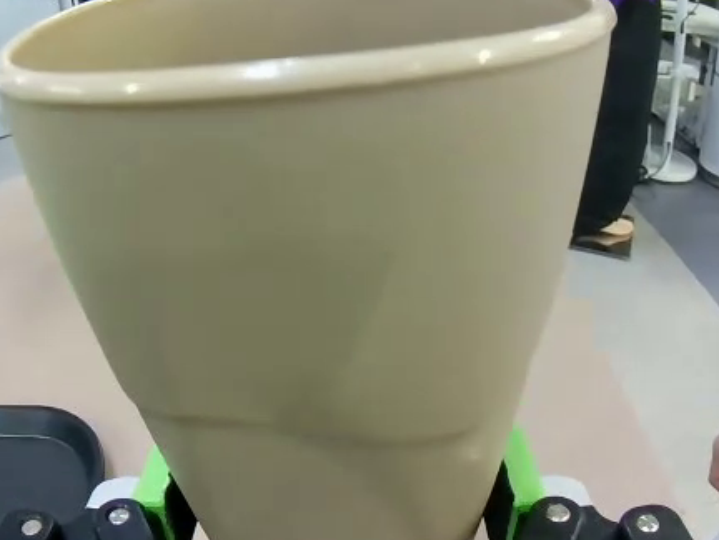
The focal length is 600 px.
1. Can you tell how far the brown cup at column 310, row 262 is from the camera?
The camera is 6 cm from the brown cup at column 310, row 262.
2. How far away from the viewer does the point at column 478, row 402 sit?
I'd estimate 8 cm.
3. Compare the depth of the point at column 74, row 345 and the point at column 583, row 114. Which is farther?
Looks like the point at column 74, row 345.
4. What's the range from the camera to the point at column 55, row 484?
Around 28 cm.
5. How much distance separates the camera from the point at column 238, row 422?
7 cm.
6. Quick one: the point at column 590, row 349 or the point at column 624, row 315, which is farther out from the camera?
The point at column 624, row 315 is more distant.
